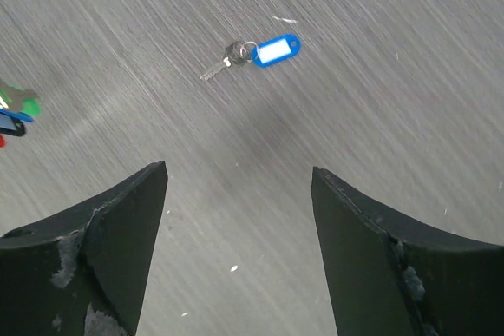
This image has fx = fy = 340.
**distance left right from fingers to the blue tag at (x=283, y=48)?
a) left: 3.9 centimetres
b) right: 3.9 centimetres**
b

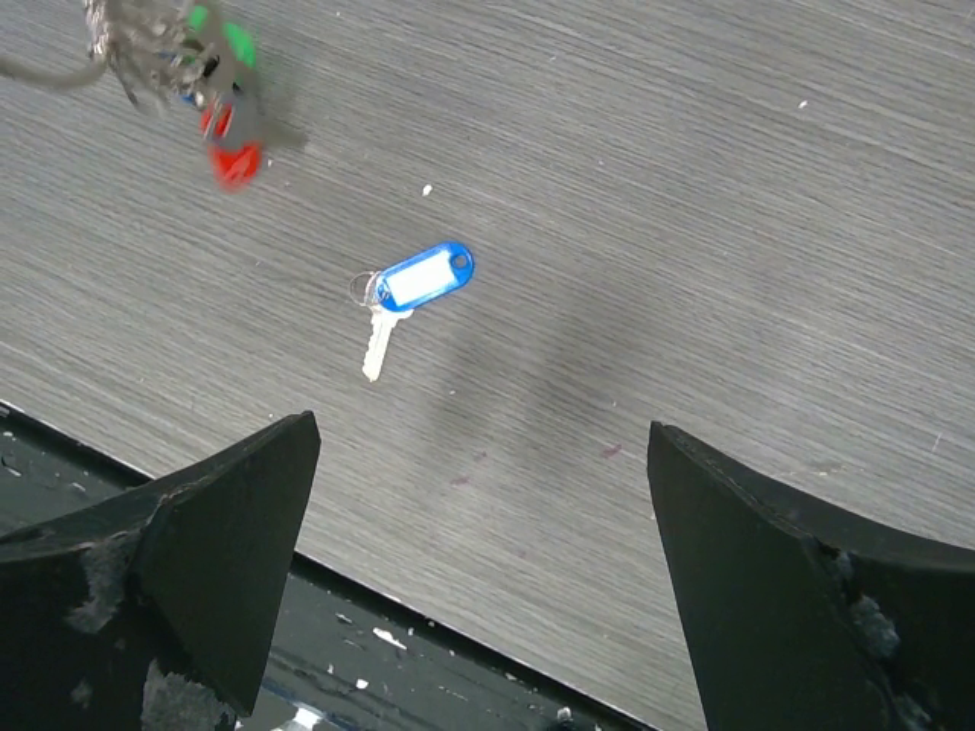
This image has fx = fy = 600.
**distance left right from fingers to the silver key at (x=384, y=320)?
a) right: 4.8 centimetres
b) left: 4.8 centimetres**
b

